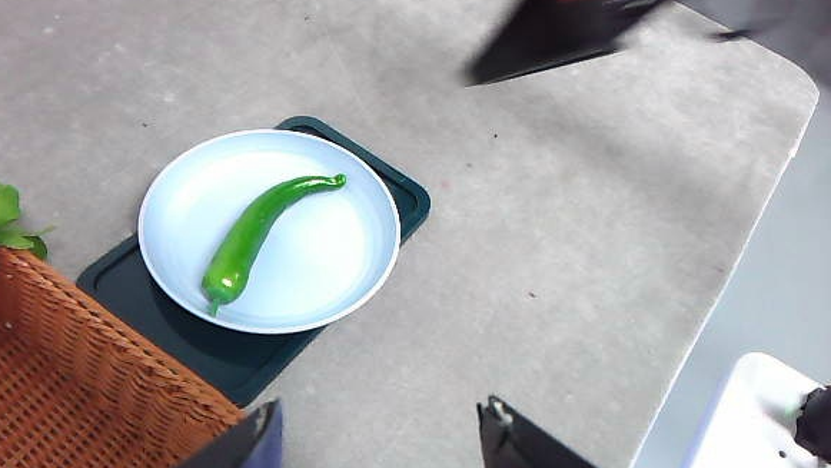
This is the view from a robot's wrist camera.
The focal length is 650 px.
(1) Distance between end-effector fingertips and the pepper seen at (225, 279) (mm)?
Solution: 377 mm
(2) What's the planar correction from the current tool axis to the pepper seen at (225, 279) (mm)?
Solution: 119 mm left, then 91 mm down
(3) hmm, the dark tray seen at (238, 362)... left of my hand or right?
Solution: left
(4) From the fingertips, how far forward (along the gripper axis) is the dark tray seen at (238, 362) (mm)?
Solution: 315 mm
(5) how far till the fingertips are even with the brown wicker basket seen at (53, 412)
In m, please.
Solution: 0.263 m
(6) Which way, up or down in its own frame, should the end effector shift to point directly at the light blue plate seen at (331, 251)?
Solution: down
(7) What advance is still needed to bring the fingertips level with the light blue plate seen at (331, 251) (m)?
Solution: 0.405 m
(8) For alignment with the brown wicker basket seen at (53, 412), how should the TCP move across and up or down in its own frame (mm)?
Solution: 215 mm left, then 153 mm down
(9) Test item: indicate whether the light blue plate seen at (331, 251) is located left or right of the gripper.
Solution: left
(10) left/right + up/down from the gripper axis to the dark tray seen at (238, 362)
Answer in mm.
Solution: 106 mm left, then 143 mm down
